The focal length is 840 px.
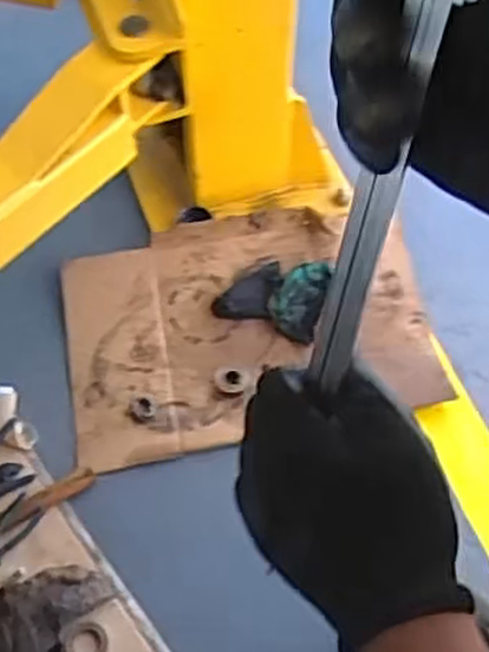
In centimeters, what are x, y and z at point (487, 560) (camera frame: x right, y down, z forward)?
(38.1, 36.4, 138.6)

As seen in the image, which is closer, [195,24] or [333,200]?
[195,24]

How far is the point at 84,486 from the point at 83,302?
0.348 m

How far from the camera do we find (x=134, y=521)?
136.9 centimetres

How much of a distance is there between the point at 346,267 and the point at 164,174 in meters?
1.464

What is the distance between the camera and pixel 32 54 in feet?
5.817

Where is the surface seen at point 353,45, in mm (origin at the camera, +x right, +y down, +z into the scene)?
(40, -103, 300)

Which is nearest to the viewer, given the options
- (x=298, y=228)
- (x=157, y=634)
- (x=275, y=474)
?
(x=275, y=474)

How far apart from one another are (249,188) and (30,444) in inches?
25.28

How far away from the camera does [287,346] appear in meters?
1.544

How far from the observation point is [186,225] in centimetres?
159.0

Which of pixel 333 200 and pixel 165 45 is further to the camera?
pixel 333 200

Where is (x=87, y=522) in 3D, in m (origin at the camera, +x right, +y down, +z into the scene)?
(-0.245, 0.303, 1.353)

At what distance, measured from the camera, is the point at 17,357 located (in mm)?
1495

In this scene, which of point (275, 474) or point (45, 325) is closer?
point (275, 474)

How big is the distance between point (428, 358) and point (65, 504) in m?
0.676

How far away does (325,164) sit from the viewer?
1.688 m

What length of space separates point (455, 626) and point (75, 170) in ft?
3.170

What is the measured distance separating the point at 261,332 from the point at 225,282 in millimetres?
128

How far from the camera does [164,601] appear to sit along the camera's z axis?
133.1 cm

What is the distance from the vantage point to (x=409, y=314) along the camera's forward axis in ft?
5.100

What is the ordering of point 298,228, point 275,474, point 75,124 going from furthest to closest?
point 298,228, point 75,124, point 275,474

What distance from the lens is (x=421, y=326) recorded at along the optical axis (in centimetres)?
155.3
